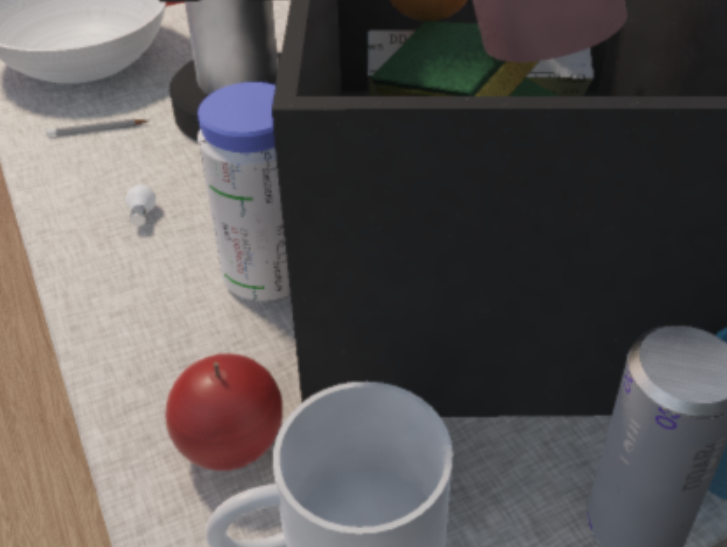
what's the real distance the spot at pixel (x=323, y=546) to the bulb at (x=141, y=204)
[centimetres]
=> 34.4
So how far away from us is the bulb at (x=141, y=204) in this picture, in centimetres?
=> 66.3
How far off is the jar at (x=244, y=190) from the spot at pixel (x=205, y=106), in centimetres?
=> 5.6
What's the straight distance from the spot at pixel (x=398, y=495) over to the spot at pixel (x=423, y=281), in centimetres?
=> 12.4
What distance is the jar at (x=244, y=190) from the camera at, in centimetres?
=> 53.5
